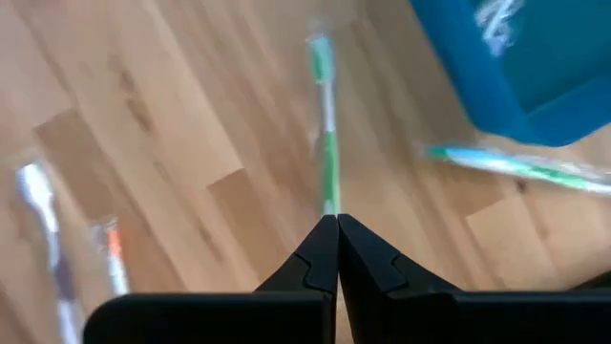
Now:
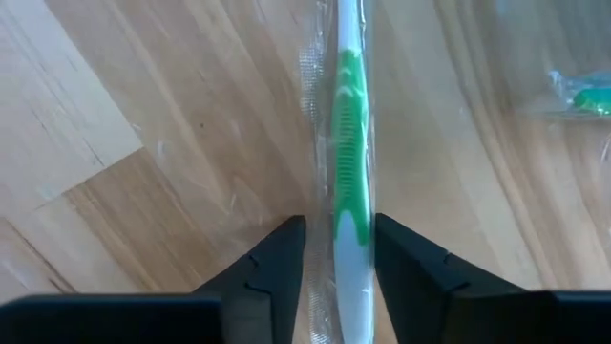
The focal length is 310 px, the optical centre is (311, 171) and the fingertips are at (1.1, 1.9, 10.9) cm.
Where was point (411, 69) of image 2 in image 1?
[357, 135]
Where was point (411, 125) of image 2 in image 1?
[358, 158]
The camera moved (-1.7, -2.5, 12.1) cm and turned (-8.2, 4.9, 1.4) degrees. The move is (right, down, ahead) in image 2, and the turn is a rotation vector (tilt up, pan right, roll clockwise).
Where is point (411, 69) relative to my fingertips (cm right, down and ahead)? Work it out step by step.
In image 1: (357, 135)
Lens distortion: small
Corrected for the turn = (357, 135) rotated by (8.2, -4.9, -1.4) degrees = (330, 89)
Disparity in x = 330 - 411 = -81 px
Pixels from centre = 330 - 311 = 19 px
Depth = (focal length * move right - pixels from centre * move ahead) / disparity = (310 * (-1.7) - 19 * 12.1) / (-81) = (-527 - 229.9) / (-81) = -756.9 / (-81) = 9.3 cm
Right of the camera = (x - centre x) * depth / focal length = (411 - 311) * 9.3 / 310 = 3.0 cm
Down from the camera = (y - centre y) * depth / focal length = (69 - 171) * 9.3 / 310 = -3.1 cm
From the fingertips = (right, down, depth) - fingertips = (3.0, -3.1, 9.3) - (1.1, 1.9, 10.9) = (1.9, -5.0, -1.6) cm
Would closing now pinch that exact spot? no
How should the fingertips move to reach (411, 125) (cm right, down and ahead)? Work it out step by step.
In image 1: (358, 158)
Lens distortion: small
Corrected for the turn = (358, 158) rotated by (8.2, -4.9, -1.4) degrees = (331, 112)
Disparity in x = 331 - 411 = -80 px
Pixels from centre = 331 - 311 = 20 px
Depth = (focal length * move right - pixels from centre * move ahead) / disparity = (310 * (-1.7) - 20 * 12.1) / (-80) = (-527 - 242) / (-80) = -769 / (-80) = 9.6 cm
Right of the camera = (x - centre x) * depth / focal length = (411 - 311) * 9.6 / 310 = 3.1 cm
Down from the camera = (y - centre y) * depth / focal length = (125 - 171) * 9.6 / 310 = -1.4 cm
From the fingertips = (right, down, depth) - fingertips = (3.1, -1.4, 9.6) - (1.1, 1.9, 10.9) = (2.0, -3.3, -1.3) cm
Would closing now pinch that exact spot? no
